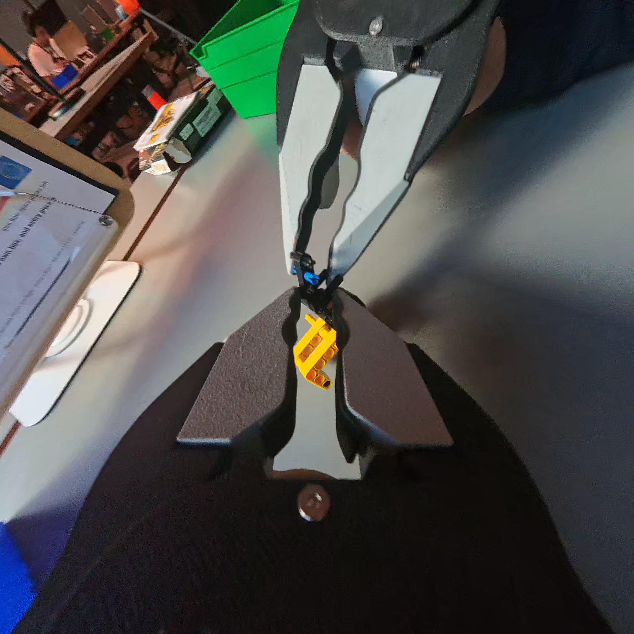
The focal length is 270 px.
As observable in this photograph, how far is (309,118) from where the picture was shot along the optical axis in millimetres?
133

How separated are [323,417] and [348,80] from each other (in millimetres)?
192

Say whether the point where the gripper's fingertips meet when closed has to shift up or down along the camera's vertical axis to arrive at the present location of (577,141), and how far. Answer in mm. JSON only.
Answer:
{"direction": "up", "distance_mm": 108}

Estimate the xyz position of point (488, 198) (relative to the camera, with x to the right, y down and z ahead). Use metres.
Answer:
(0.126, -0.087, 0.196)

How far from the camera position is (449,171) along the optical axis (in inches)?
8.75

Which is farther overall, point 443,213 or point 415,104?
point 443,213

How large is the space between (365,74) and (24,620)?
206 millimetres

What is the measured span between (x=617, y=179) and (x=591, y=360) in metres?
0.12

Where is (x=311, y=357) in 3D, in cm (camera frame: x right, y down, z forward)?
(-0.3, 2.4, 15.6)

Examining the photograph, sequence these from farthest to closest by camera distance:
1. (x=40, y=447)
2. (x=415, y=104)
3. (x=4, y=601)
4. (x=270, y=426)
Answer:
(x=40, y=447)
(x=4, y=601)
(x=415, y=104)
(x=270, y=426)

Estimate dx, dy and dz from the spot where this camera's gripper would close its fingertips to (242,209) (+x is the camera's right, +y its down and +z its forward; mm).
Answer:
(-92, -119, 179)

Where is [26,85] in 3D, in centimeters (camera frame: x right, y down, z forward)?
(-417.1, -333.0, 382.4)

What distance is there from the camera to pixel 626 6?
16.9cm

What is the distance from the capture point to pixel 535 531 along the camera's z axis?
0.162ft

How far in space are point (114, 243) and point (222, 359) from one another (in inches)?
12.42

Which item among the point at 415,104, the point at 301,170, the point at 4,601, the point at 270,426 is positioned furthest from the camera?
the point at 4,601

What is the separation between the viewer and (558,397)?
130 millimetres

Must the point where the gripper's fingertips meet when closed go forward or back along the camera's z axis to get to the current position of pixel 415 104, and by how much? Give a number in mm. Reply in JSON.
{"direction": "back", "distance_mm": 36}

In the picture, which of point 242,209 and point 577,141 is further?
point 242,209

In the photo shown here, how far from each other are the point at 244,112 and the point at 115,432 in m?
0.49

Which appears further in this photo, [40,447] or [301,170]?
[40,447]

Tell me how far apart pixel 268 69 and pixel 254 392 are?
45.0cm

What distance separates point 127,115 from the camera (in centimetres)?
336.6

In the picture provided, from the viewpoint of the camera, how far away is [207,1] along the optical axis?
2.22 meters

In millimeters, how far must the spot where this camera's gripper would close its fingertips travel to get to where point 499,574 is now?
127

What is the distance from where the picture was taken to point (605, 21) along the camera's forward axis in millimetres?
173

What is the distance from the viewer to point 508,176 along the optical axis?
0.20 meters
